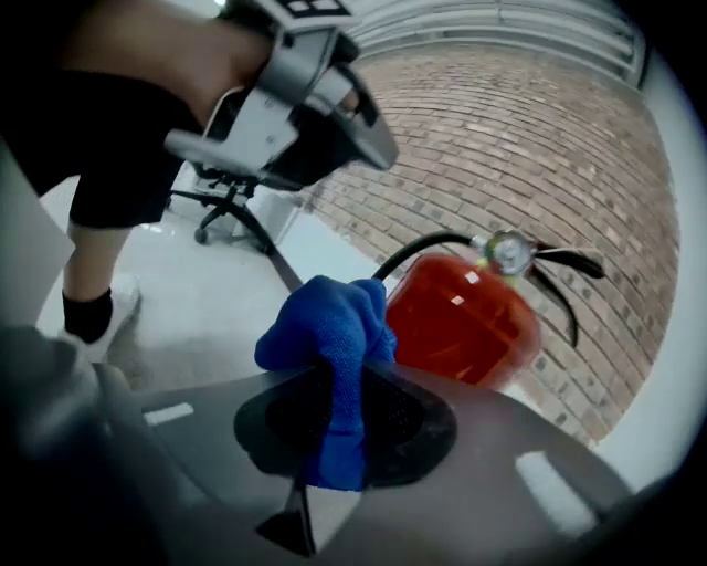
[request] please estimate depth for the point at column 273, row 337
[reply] 3.9 inches.
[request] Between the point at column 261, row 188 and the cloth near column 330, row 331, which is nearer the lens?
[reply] The cloth near column 330, row 331.
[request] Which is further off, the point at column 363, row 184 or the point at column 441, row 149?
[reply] The point at column 363, row 184.
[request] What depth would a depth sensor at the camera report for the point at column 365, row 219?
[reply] 25.5 inches.
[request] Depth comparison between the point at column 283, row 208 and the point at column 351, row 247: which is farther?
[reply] The point at column 283, row 208.
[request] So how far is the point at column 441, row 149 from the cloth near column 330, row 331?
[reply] 30.0 inches.
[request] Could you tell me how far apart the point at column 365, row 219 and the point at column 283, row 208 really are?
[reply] 23.6 inches.
